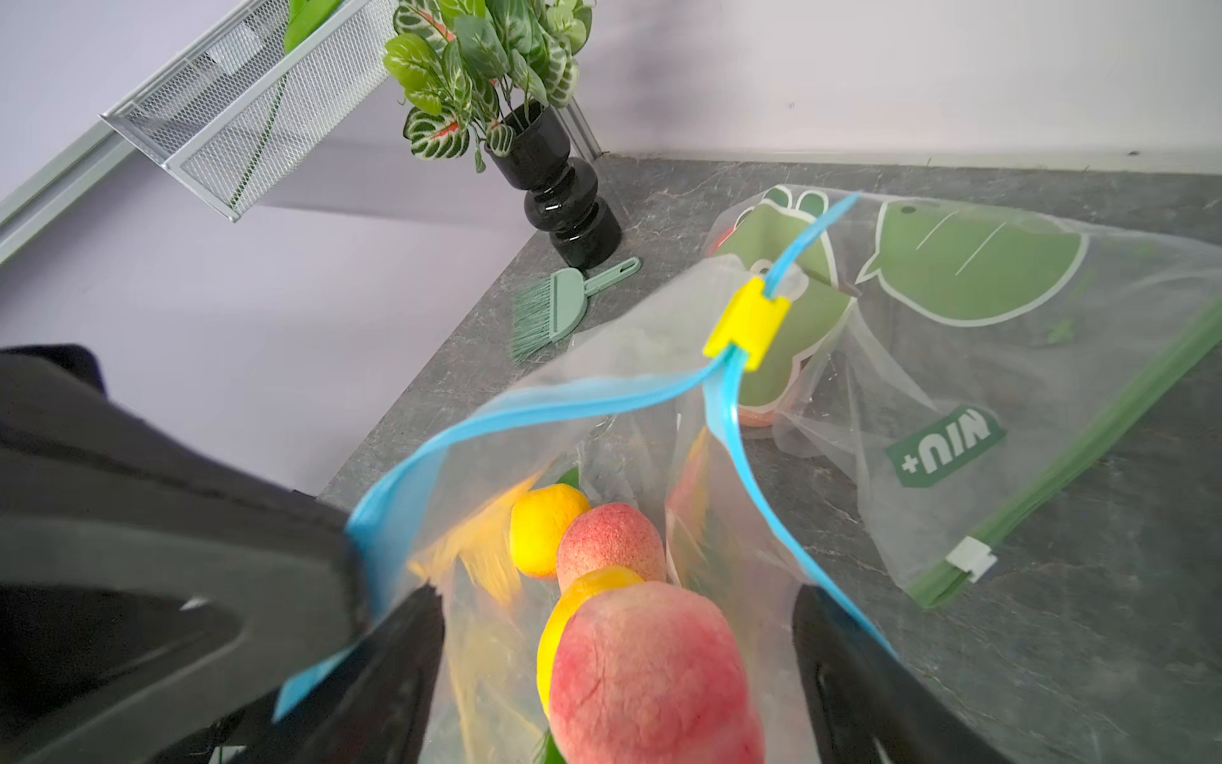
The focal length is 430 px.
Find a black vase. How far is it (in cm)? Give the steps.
Position in the image: (566, 208)
Edge pixels: (519, 132), (604, 260)
Size in the image = √((604 − 519)² + (260 − 132)²) = 154 px
Physical size ≈ 18.0 cm
Depth = focal length × physical size ÷ size in the image = 430 × 18.0 ÷ 154 = 50.3 cm
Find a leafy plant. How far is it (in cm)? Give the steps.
Position in the image: (473, 51)
Edge pixels: (402, 85), (575, 85)
Size in the image = 575 − 402 = 173 px
Physical size ≈ 15.4 cm
Depth = focal length × physical size ÷ size in the image = 430 × 15.4 ÷ 173 = 38.3 cm
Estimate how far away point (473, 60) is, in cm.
39.1
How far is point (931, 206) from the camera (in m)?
0.276
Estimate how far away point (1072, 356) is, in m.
0.217
